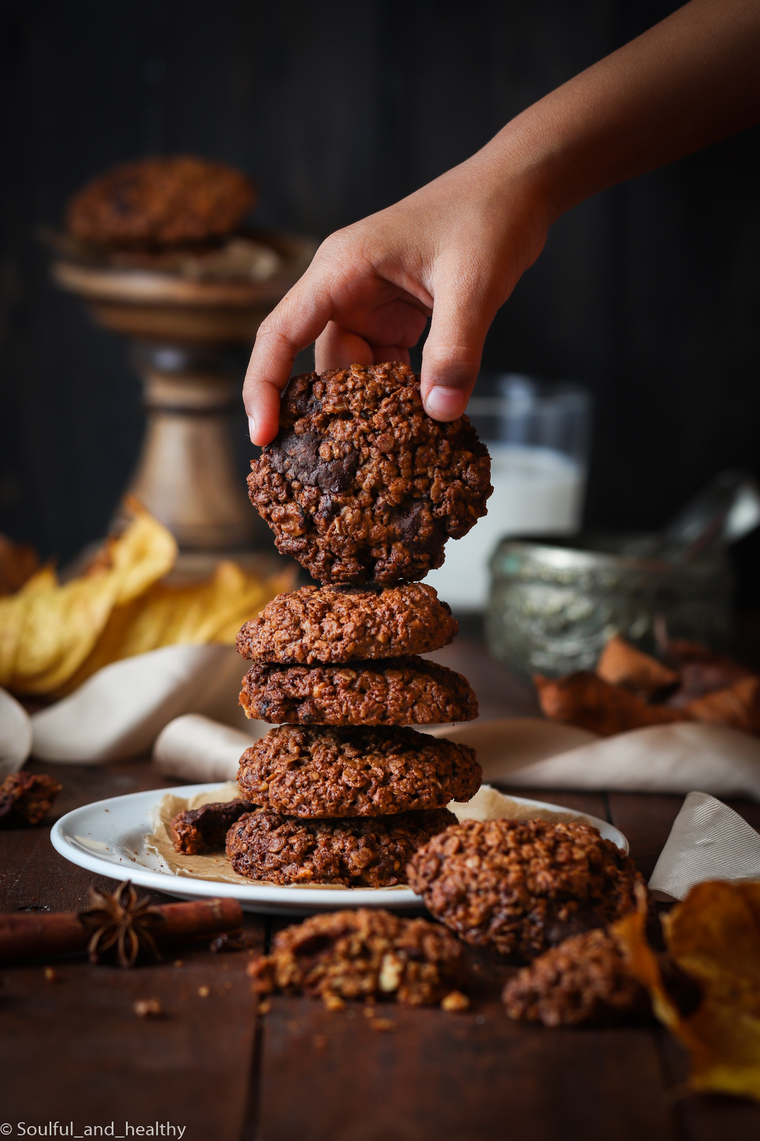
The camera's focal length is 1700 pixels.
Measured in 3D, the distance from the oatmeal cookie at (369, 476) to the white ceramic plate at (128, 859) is fourteen centimetres.
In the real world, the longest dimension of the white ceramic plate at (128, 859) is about eighteen centimetres.
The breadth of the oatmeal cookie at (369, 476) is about seven centimetres.
